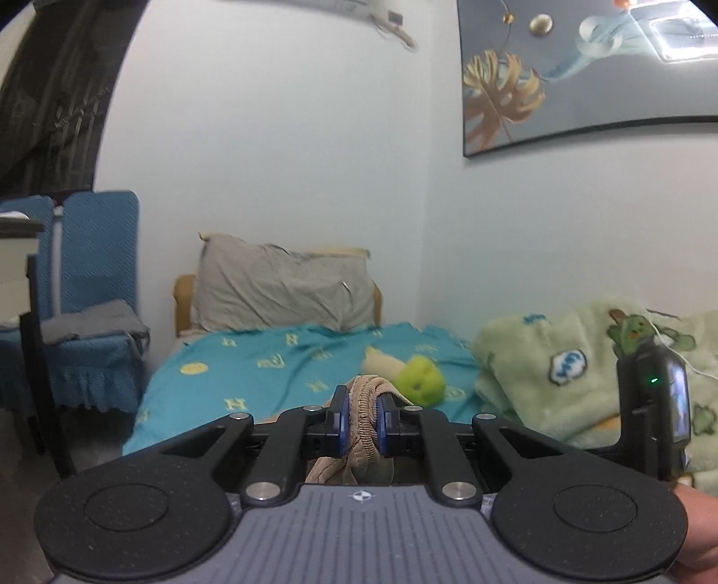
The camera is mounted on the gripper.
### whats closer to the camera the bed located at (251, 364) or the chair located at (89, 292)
the bed

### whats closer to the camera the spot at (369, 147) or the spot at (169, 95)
the spot at (169, 95)

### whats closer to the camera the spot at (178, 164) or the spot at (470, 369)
the spot at (470, 369)

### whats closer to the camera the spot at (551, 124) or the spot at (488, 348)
the spot at (488, 348)

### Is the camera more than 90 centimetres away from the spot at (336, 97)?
yes

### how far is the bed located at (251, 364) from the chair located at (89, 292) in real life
85.3 centimetres

